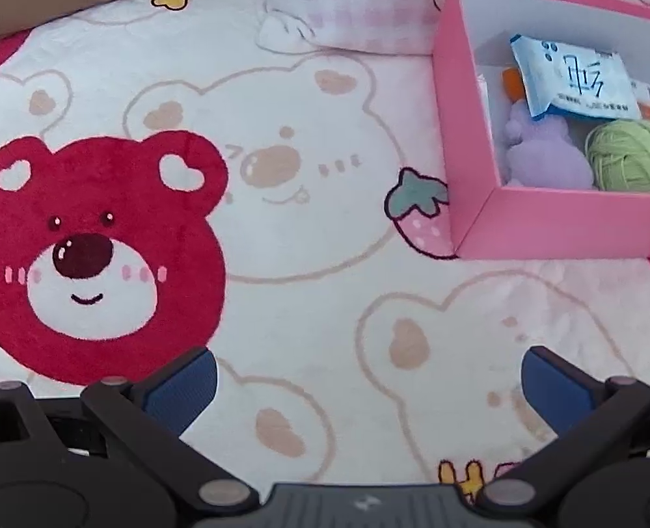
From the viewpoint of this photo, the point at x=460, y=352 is 323mm away.
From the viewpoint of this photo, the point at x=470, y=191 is 301mm away.
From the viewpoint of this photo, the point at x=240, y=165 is 378mm away.
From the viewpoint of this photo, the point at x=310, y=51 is 410mm away.
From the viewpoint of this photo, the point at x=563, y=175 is 336mm away.
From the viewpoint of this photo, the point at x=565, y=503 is 55mm away.
